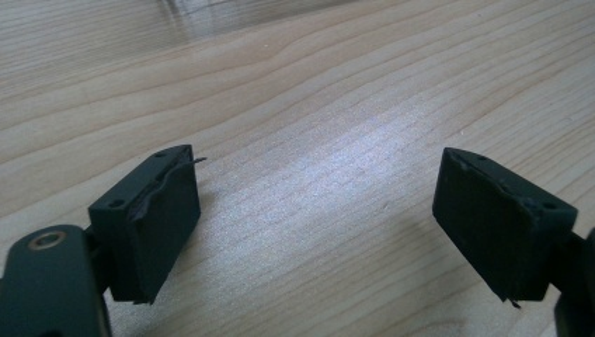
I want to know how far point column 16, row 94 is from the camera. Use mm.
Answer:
117 millimetres.
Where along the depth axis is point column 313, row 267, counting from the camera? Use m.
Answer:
0.100 metres.
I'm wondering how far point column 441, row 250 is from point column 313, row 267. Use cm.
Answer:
4.6 centimetres.
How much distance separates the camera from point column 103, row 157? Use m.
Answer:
0.109 metres.
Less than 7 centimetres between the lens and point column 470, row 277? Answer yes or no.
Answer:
No.
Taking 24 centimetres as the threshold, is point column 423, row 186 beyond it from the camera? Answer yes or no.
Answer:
No.
